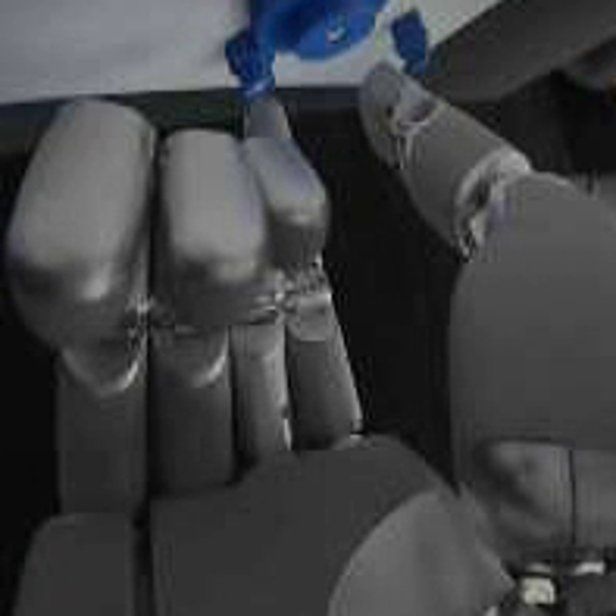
- real distance point [555, 39] to point [245, 57] (cm): 41.3
- camera-to-point [114, 35] distance (cm): 13.0
- sensor-to-point [555, 39] distance (cm): 38.2
